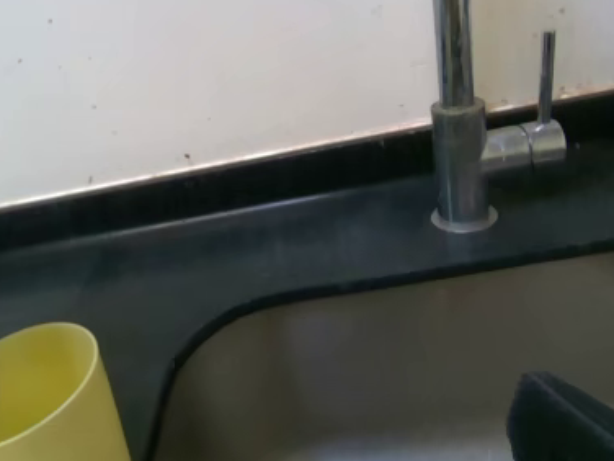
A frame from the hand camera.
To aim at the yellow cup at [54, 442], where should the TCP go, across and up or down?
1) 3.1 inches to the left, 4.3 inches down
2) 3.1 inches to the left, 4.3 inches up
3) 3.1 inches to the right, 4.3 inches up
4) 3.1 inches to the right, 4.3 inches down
1)
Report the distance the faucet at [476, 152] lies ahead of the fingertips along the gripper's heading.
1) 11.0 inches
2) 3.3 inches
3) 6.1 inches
1)
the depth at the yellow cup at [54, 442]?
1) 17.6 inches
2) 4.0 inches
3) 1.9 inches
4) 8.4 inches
4)
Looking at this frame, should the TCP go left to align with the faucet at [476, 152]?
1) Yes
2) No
2)
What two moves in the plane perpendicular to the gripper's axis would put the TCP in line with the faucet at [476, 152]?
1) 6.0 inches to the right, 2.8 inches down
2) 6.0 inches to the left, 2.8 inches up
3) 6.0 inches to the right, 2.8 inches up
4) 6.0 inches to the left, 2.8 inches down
1)
